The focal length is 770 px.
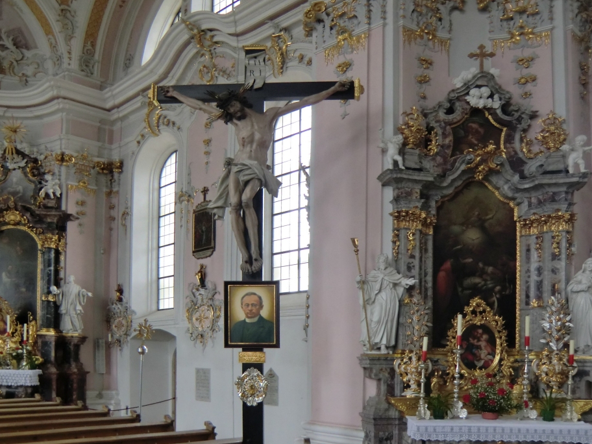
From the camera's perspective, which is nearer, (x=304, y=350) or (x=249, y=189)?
(x=249, y=189)

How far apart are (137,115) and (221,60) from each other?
3068 mm

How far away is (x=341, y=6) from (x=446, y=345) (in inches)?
169

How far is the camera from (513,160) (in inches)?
343

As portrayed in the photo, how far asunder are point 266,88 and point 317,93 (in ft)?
1.86

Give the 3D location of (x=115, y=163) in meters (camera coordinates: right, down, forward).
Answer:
(-3.64, -1.17, 15.56)

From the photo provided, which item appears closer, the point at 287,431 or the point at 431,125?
the point at 431,125

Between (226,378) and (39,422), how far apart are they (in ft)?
12.6

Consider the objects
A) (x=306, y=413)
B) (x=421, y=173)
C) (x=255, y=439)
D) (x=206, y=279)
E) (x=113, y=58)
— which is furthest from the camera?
(x=113, y=58)

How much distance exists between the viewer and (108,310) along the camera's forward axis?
598 inches

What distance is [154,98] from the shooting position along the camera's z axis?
8.02 meters

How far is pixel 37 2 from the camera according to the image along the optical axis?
15526 mm

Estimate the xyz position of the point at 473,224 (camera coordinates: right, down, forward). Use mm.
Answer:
(2009, 33, 8778)

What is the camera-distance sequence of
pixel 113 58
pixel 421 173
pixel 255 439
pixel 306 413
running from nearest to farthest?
1. pixel 255 439
2. pixel 421 173
3. pixel 306 413
4. pixel 113 58

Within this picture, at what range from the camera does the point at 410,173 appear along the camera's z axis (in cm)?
848

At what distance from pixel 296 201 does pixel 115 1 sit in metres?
6.86

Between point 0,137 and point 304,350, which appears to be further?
point 0,137

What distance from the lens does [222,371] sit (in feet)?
38.6

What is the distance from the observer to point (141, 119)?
591 inches

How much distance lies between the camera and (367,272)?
8803mm

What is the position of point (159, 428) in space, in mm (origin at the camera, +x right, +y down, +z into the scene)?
(-1448, 2191, 8178)

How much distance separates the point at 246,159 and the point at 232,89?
0.86 metres

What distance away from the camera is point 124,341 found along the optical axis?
14574 mm
